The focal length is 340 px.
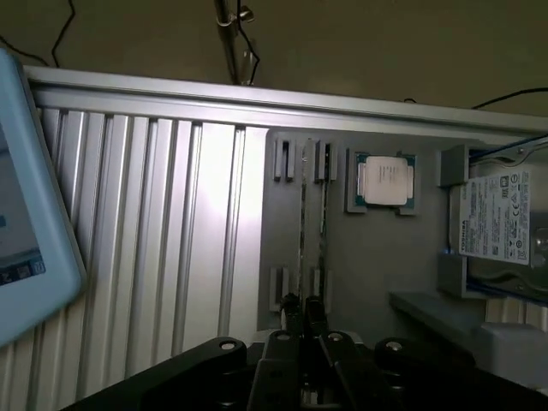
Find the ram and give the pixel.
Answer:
(301, 223)

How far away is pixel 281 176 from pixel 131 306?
17.5 cm

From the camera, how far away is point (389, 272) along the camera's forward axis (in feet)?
0.985

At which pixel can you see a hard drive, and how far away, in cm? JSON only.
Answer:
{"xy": [497, 223], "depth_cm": 23.7}

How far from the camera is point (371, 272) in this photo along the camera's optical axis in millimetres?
299

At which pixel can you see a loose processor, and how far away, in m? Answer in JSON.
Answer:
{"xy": [384, 181], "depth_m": 0.291}

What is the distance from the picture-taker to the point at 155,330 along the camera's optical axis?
0.296m

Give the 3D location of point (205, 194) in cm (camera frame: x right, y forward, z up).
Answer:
(-6.1, 30.3, 1.3)

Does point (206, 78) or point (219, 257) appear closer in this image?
point (219, 257)

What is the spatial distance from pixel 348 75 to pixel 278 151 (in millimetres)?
1031

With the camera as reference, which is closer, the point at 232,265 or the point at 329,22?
the point at 232,265

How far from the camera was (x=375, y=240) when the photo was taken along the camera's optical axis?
0.301 m

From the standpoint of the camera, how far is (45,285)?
258mm

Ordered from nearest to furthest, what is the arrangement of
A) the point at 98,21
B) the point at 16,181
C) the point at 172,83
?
the point at 16,181, the point at 172,83, the point at 98,21

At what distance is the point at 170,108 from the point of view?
0.305 m

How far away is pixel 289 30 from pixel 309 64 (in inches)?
5.62

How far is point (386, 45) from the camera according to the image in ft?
3.948

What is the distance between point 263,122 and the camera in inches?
12.16

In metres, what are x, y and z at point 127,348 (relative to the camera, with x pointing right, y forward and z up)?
(-0.128, 0.293, -0.122)

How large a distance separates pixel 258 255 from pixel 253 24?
1119mm
